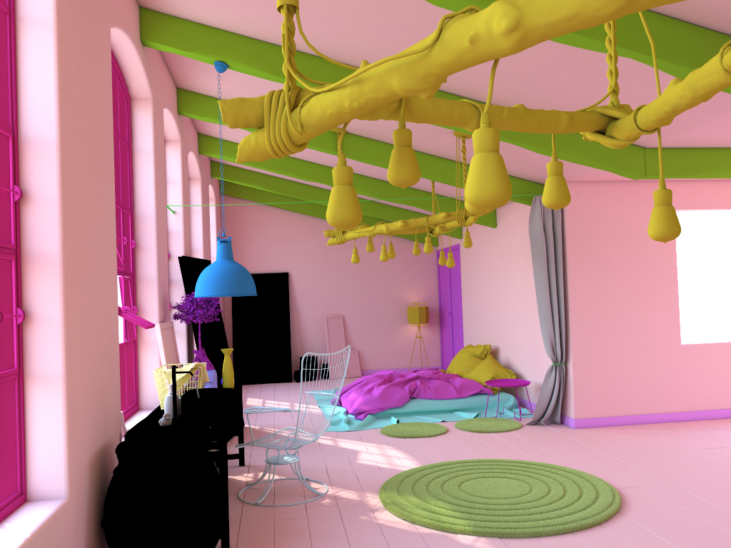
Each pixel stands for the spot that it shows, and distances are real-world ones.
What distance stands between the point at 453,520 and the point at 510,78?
339 centimetres

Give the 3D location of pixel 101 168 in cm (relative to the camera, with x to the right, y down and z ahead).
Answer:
(-163, -70, 391)

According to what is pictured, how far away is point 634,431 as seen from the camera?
23.7 ft

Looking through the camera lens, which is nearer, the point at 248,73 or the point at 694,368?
the point at 248,73

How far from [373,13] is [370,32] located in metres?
0.31

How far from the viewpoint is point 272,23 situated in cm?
502

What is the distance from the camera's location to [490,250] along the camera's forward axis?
10.2 metres

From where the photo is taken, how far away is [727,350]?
7.78 m

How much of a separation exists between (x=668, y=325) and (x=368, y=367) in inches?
265

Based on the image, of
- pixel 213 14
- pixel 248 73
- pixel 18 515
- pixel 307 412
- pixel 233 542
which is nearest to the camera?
pixel 18 515

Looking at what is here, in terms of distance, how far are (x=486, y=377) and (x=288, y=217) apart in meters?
5.84

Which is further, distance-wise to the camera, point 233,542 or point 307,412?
point 307,412

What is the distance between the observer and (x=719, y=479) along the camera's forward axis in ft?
17.5

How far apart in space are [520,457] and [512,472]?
0.73 meters

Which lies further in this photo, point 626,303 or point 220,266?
point 626,303

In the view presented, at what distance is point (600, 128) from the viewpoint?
2340mm

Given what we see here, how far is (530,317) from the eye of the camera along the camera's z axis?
8682 millimetres

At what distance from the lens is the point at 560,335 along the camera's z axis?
762 centimetres

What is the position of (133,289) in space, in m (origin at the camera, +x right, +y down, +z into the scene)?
(-2.07, 0.07, 5.63)

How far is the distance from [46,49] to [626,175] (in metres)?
4.90

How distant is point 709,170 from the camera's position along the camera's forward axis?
19.5 ft

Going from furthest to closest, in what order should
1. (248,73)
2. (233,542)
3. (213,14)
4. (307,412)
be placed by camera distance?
(307,412), (248,73), (213,14), (233,542)

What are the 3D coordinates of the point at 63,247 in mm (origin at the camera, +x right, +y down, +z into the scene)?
(-1513, -171, 3167)
